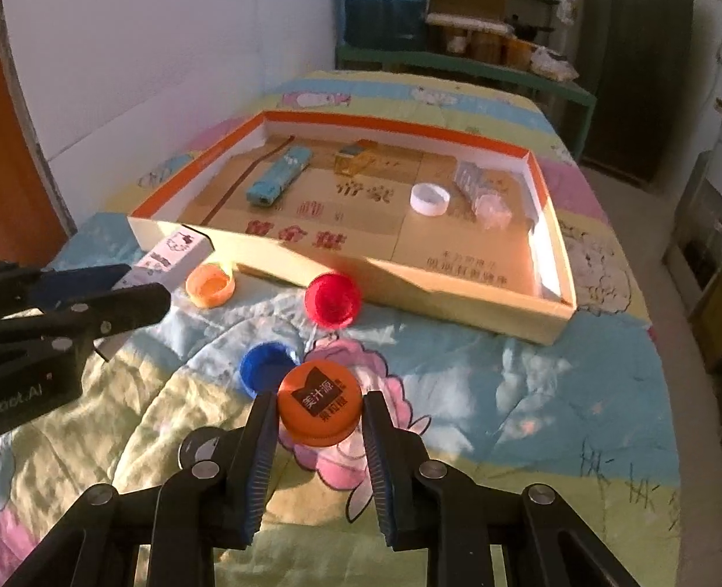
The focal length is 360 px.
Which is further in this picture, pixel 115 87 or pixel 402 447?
pixel 115 87

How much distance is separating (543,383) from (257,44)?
0.644 m

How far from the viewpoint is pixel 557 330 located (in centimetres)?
18.3

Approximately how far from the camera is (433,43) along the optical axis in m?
0.906

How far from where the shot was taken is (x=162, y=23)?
28.6cm

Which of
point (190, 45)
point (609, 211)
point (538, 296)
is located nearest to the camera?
point (538, 296)

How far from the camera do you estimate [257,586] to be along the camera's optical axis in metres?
0.104

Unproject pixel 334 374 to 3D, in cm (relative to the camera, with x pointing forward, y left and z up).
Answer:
(12.3, 0.9, -2.8)

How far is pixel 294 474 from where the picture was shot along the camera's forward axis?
140 millimetres

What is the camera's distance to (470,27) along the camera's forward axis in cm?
82.8

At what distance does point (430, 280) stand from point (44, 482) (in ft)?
0.784

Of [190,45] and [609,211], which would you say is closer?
[190,45]

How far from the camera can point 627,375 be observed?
18.0 cm

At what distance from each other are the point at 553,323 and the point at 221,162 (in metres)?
0.309

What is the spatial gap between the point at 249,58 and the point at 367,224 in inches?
18.13

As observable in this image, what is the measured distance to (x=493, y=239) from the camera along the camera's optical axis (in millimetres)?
256

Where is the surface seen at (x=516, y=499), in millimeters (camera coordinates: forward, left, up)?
(68, -37, -47)
